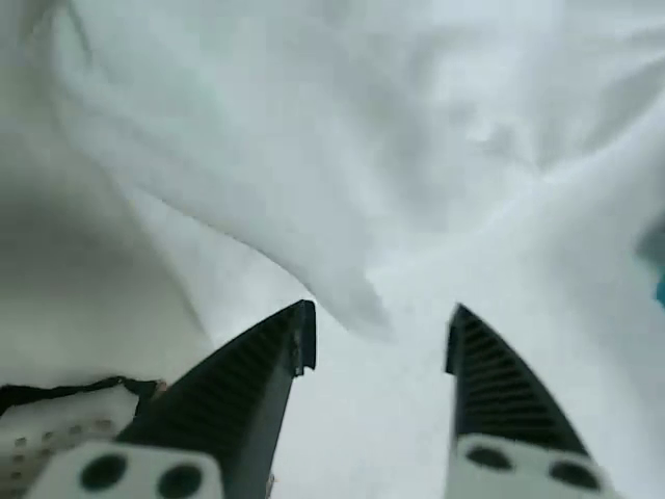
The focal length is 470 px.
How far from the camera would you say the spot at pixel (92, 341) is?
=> 17.1 cm
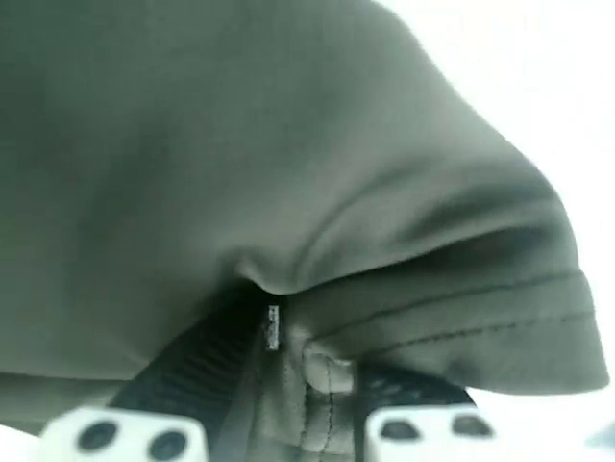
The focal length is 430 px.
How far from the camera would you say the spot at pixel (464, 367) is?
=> 9.4 cm
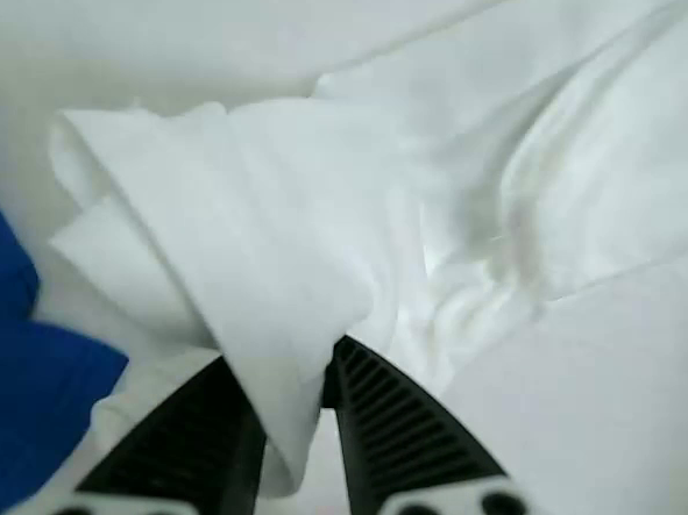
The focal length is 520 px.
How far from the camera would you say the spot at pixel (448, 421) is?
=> 10.4 cm
